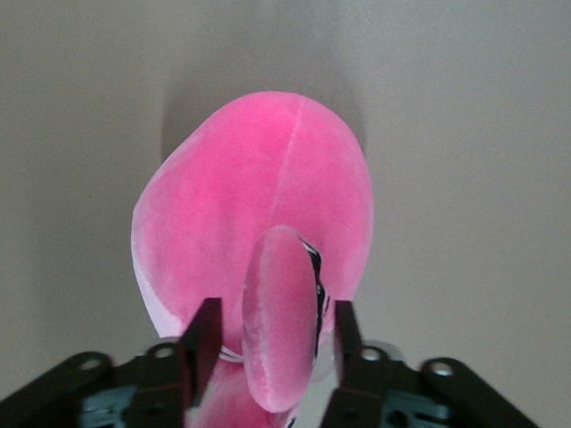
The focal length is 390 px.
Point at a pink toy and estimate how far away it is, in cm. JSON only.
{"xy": [253, 217], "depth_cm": 17.7}
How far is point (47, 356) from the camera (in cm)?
36.3
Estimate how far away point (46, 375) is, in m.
0.105
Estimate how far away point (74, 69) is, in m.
0.288
